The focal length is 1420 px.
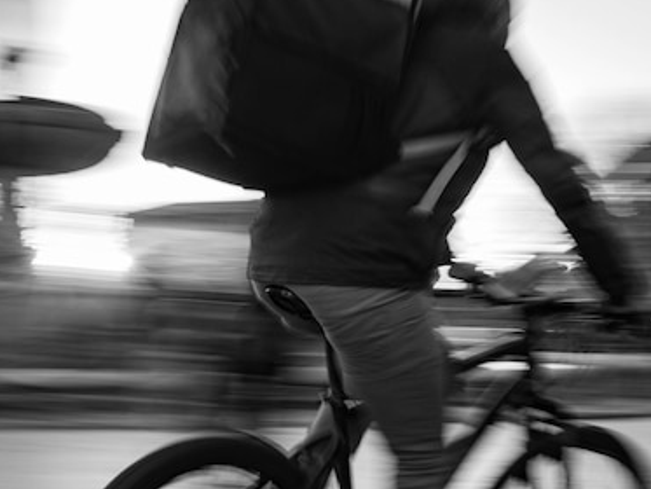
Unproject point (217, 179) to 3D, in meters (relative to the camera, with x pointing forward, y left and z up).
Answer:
(2.98, 0.23, 0.14)

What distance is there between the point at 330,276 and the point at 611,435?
3.74 feet

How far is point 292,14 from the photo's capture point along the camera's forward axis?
271 centimetres

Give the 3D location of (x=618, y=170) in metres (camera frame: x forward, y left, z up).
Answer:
(50.23, -10.22, 2.59)

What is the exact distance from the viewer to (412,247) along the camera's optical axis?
299 cm

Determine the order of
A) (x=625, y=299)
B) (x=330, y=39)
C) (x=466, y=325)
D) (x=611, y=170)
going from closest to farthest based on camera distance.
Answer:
(x=330, y=39), (x=625, y=299), (x=466, y=325), (x=611, y=170)

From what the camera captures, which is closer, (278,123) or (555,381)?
(278,123)

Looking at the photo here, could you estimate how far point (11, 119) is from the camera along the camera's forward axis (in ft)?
47.4

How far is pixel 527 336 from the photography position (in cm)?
355

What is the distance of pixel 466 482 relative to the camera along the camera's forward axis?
790 centimetres

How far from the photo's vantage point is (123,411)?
40.2ft

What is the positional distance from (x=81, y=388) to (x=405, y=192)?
32.3 ft

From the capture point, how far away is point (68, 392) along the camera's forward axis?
12320 millimetres

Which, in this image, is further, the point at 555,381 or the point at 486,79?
the point at 555,381

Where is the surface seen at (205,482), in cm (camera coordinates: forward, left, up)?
(293, 25, -49)

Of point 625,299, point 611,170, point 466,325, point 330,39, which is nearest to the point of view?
point 330,39

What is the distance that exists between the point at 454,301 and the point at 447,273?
8.3 inches

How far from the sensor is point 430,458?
3149 millimetres

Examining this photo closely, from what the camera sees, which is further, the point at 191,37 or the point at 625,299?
the point at 625,299

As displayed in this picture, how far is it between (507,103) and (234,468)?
3.09 ft

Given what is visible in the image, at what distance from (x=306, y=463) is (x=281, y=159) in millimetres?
741

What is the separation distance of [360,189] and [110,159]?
1275 centimetres

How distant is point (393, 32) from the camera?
9.19 feet
